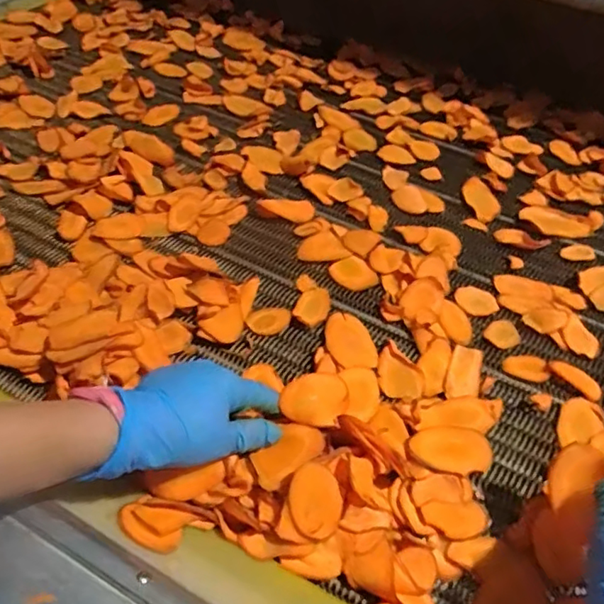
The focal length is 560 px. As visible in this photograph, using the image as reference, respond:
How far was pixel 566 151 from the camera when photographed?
2.585ft

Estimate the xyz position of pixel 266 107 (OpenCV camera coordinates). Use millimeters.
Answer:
(-51, -281, 811)

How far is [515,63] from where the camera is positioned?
1059mm

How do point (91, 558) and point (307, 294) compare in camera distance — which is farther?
point (307, 294)

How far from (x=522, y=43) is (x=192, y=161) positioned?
27.14 inches

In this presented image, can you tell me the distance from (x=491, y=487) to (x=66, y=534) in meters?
0.319

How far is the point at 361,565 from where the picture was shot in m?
0.397

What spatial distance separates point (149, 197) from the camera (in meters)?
0.661

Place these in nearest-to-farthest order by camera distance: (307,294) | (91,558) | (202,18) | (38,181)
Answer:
(91,558) < (307,294) < (38,181) < (202,18)

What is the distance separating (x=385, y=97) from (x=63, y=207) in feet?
1.631

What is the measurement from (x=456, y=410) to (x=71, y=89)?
679 mm

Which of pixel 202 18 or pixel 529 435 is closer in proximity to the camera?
pixel 529 435

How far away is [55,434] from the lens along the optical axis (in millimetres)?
342

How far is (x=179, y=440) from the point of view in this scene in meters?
0.370

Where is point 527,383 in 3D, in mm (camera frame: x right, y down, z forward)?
(207, 74, 514)

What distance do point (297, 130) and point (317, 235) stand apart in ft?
0.700

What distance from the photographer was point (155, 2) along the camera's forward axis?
1.057 metres

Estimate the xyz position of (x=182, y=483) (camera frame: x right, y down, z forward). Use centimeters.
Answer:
(-8.6, 13.1, 40.4)

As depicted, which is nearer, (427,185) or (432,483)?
(432,483)

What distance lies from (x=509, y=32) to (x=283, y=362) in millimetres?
845

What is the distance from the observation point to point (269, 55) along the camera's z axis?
0.907 m

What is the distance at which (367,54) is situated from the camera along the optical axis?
0.937m

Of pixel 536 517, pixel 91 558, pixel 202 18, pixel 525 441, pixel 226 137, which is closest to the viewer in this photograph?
pixel 91 558
